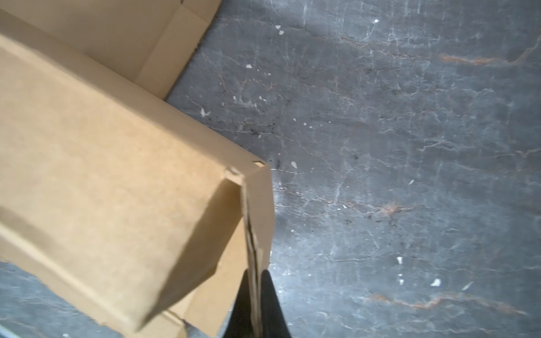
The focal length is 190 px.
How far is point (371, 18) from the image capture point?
22.6 cm

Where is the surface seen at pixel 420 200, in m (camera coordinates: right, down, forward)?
(0.172, 0.034, 0.232)

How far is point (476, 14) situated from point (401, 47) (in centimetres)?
8.1

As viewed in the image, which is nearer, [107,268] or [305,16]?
[107,268]

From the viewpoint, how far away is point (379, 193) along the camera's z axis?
0.762 ft

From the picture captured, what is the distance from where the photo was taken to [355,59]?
227 millimetres

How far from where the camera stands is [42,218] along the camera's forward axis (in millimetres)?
60

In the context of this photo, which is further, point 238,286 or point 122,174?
point 238,286

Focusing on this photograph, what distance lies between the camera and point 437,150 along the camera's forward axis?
23.0cm

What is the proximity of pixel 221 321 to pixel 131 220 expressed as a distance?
0.238 m

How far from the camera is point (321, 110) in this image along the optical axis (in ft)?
0.753

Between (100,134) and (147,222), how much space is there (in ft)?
0.109

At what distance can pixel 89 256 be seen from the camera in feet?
0.193

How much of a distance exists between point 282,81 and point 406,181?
0.181 meters

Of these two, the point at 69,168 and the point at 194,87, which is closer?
the point at 69,168

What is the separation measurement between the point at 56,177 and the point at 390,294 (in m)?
0.309

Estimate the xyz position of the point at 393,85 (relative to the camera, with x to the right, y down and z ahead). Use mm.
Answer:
(139, -89, 228)

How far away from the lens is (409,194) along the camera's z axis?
0.232 meters

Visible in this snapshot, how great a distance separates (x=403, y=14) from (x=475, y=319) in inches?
13.19

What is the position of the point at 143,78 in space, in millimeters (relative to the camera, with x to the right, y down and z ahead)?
(-159, -106, 229)

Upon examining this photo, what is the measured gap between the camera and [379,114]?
0.752ft
